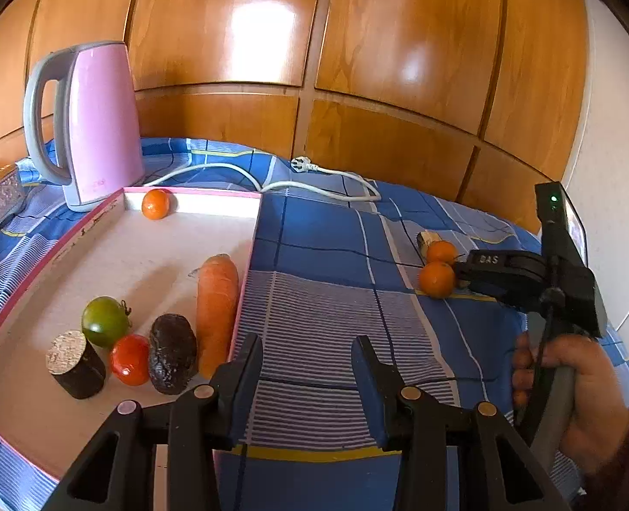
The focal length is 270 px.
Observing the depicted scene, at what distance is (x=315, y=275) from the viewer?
0.241m

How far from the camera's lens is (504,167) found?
0.505m

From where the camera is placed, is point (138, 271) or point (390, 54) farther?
point (390, 54)

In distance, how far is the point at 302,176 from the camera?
1.447ft

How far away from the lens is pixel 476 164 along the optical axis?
506mm

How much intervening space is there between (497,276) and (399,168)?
0.396 metres

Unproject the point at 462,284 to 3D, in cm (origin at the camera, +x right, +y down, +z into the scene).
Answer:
(16.9, 3.1, 26.7)

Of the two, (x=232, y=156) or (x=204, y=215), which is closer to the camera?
(x=204, y=215)

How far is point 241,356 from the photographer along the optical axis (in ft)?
0.309

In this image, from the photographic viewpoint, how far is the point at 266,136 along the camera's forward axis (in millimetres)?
465

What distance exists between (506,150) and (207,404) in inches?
28.12

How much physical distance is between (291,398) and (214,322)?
6.4 centimetres

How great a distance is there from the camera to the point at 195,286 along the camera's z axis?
193 mm

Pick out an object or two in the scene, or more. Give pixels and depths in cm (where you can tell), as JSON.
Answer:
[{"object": "pink tray", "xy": [242, 268]}, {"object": "carrot", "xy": [217, 306], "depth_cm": 15.1}]

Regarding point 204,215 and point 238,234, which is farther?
point 204,215

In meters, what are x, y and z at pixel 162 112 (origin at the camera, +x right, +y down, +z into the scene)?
(-0.299, -0.292, 0.407)

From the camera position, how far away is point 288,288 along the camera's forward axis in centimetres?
21.8

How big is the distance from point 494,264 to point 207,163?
1.415ft
